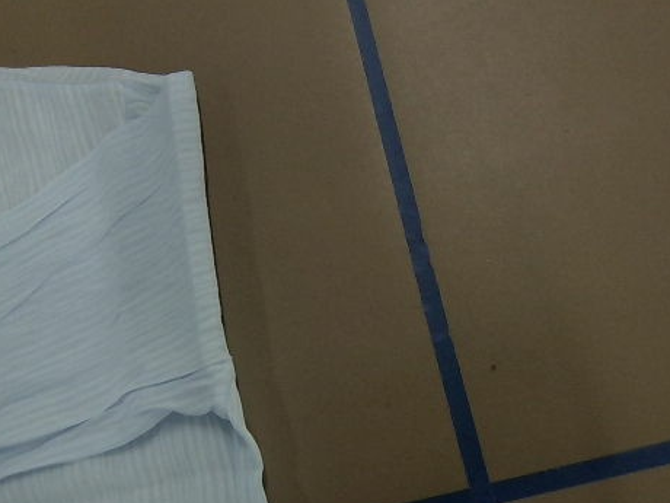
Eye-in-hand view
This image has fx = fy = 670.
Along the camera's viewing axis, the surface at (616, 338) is 12 in out.
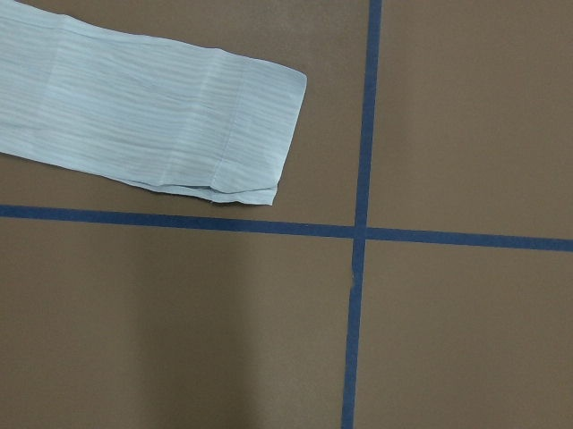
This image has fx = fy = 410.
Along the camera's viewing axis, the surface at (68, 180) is 13 in out.
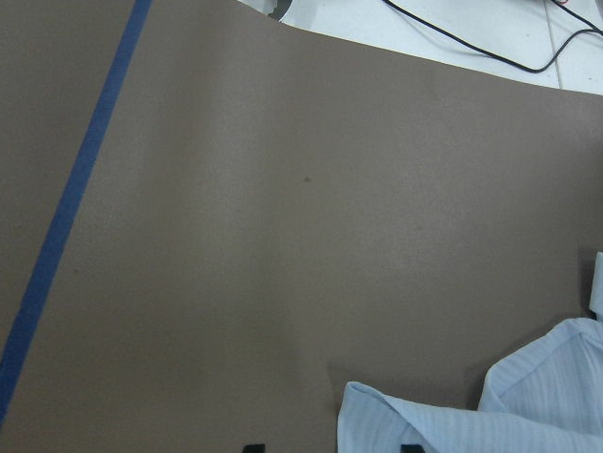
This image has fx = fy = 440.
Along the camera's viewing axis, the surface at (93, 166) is 9 in out.
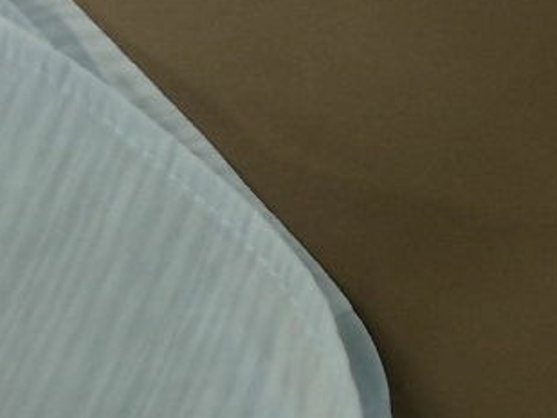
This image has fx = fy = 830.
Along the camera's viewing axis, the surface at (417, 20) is 7 in out.
